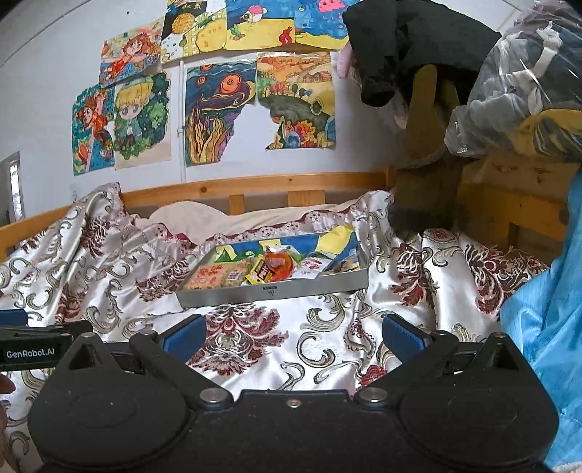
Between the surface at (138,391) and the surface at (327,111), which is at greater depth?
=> I'd go with the surface at (327,111).
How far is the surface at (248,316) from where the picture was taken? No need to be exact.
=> 16 inches.
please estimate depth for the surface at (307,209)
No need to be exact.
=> Somewhere near 31 inches.
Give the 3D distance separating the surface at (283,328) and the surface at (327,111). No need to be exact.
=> roughly 29 inches
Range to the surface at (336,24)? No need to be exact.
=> About 29 inches from the camera.
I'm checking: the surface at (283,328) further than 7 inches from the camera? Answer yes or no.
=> Yes.
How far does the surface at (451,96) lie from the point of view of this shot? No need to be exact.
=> The depth is 16 inches.
